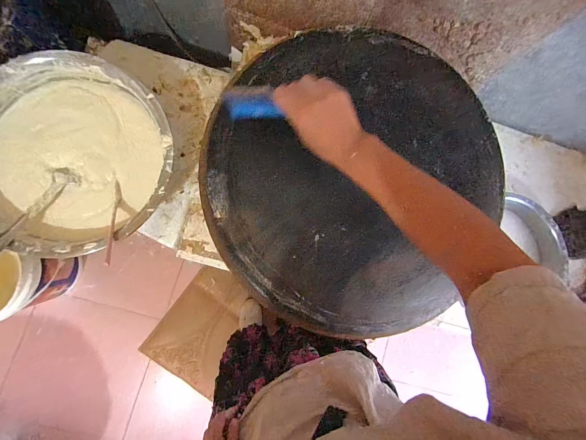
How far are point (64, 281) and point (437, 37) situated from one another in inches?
58.90

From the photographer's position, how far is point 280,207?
48.2 centimetres

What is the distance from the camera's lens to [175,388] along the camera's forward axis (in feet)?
4.240

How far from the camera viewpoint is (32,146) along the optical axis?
0.634 meters

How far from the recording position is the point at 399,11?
617 millimetres

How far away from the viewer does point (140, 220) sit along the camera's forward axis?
23.85 inches

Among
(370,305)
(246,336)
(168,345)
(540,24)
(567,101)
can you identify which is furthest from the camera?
(168,345)

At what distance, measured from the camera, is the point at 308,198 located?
1.583 ft

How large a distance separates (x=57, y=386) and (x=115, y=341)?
11.47 inches

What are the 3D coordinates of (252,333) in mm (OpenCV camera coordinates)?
(-157, 445, 1147)

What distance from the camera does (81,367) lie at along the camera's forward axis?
129.2 centimetres

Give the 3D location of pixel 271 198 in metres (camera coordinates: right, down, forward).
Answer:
(-0.035, -0.035, 0.481)

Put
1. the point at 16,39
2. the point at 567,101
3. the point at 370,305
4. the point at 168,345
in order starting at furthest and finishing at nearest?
the point at 168,345, the point at 567,101, the point at 16,39, the point at 370,305

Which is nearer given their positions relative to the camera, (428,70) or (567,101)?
(428,70)

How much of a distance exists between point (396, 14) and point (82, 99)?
0.709 m

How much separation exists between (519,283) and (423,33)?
61.3 cm

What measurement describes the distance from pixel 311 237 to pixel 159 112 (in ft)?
1.437

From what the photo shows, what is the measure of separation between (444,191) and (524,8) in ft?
1.522

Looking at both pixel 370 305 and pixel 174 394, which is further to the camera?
pixel 174 394

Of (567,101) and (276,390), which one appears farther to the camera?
(567,101)

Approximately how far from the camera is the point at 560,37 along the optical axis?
0.598m

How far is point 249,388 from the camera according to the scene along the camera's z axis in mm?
695

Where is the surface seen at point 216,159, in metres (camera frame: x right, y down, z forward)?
(-0.126, -0.099, 0.481)
